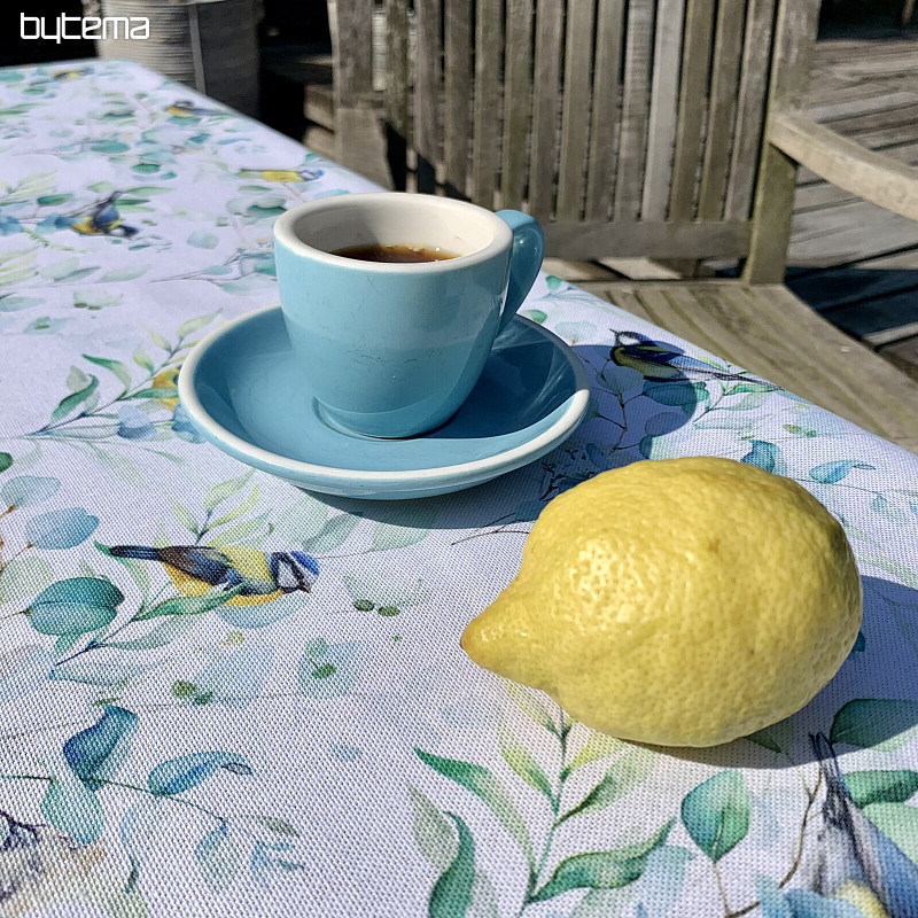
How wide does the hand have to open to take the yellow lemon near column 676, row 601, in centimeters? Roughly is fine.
It measures about 6 cm.
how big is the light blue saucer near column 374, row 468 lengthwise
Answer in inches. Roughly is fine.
It measures roughly 5 in.
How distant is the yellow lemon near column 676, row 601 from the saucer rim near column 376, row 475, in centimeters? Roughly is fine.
Roughly 10 cm in a straight line.
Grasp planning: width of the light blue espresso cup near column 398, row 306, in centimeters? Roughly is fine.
I'd say 7 cm.
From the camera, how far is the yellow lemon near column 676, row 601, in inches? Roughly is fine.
13 in, roughly.
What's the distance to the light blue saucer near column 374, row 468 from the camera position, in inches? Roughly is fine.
Depth: 16 in.
